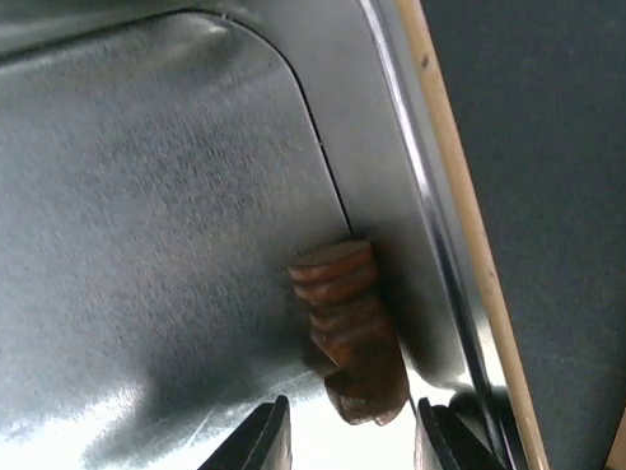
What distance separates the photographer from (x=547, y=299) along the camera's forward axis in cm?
12.7

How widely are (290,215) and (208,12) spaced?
1.62 inches

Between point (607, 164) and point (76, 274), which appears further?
point (607, 164)

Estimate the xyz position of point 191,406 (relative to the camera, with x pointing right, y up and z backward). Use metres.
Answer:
(-0.025, -0.036, -0.104)

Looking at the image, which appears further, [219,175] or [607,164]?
[607,164]

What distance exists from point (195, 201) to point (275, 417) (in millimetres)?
44

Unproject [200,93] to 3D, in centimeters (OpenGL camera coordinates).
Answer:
(-2.1, 2.7, -9.8)

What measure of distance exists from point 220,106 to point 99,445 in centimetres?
7.1

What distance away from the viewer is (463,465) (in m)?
0.064

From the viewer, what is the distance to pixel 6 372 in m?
0.097

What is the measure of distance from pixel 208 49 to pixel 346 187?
3.7 cm

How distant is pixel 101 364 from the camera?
99 mm

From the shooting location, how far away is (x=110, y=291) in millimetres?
99

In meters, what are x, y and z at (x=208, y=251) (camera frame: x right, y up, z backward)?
(-0.021, -0.003, -0.101)

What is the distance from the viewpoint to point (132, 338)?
0.100 meters

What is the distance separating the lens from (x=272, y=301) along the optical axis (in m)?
0.105

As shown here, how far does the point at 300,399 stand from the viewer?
109 mm

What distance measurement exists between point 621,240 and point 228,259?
0.107m

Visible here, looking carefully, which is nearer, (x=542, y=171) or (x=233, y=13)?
(x=233, y=13)

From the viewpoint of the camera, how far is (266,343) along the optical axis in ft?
0.346
